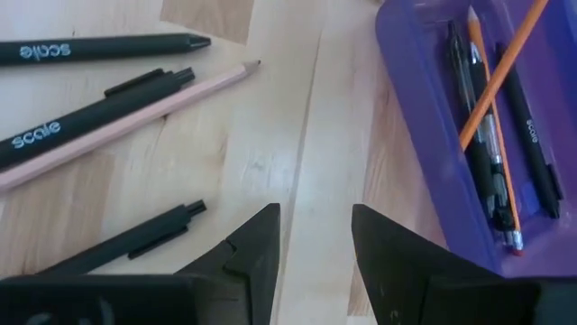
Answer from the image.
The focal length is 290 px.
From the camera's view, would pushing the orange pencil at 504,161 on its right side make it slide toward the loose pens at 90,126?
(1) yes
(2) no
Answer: 1
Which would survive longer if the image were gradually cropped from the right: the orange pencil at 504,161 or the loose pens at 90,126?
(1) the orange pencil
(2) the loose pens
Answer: 2
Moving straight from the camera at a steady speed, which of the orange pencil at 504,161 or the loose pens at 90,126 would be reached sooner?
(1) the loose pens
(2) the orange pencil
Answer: 1
